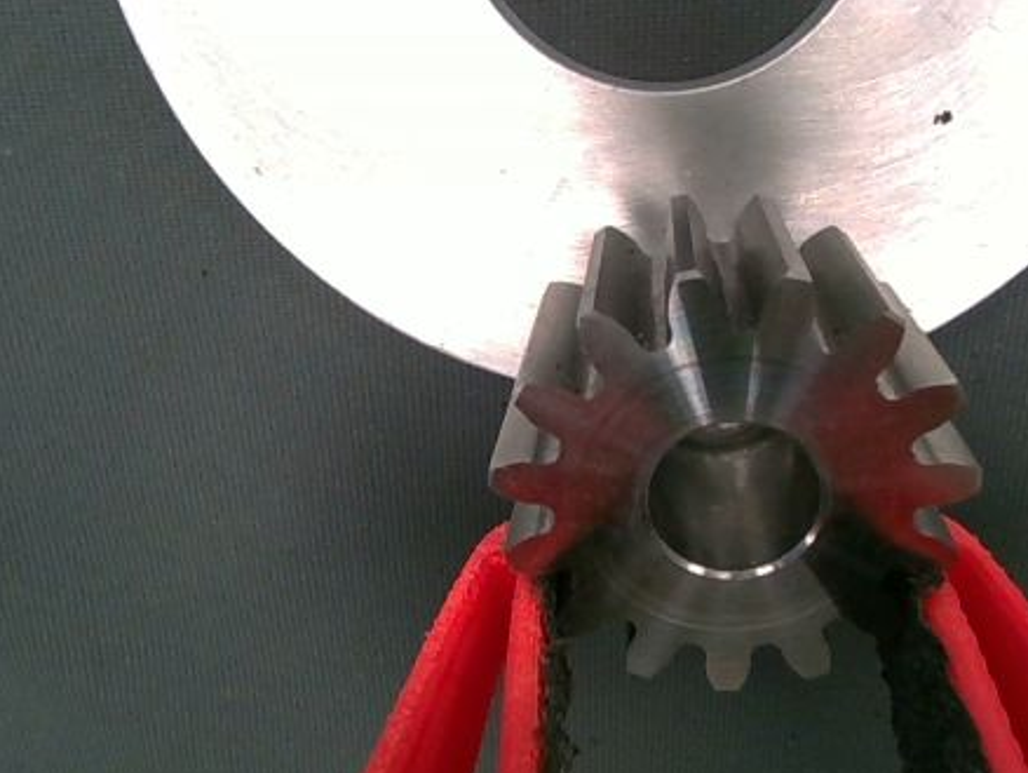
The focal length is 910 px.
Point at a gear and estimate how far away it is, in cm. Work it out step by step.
Position in the image: (721, 402)
Opposite edges: (571, 579), (888, 292)
Span in pixels = √((888 − 571)² + (579 − 292)²) = 428 px
Real span ≈ 3.8 cm
Distance = focal length × real span / span in pixels = 910 × 3.8 / 428 = 8.1 cm
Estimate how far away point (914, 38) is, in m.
0.11
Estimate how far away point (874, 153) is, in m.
0.11
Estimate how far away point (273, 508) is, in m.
0.14
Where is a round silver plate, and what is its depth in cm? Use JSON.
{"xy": [1015, 29], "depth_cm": 10.8}
